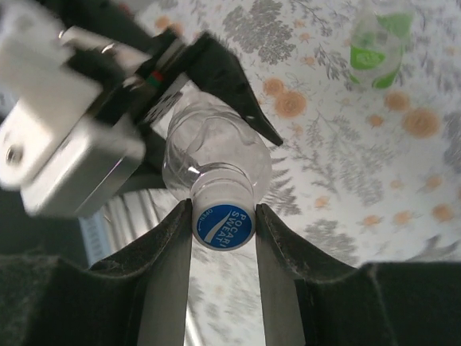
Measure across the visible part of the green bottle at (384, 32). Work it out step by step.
Real span ≈ 6.0 cm
Edge pixels: (354, 26), (408, 37)
Span in the image = √((408 - 354)² + (37 - 26)²) = 55 px
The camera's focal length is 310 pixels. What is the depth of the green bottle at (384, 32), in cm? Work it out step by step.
Distance from the camera = focal length × real span / span in the image = 310 × 6.0 / 55 = 33.8 cm
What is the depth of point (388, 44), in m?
0.337
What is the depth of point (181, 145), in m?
0.181
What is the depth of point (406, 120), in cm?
40.6
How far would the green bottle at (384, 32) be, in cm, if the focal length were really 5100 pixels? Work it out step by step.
Distance from the camera = focal length × real span / span in the image = 5100 × 6.0 / 55 = 556.4 cm
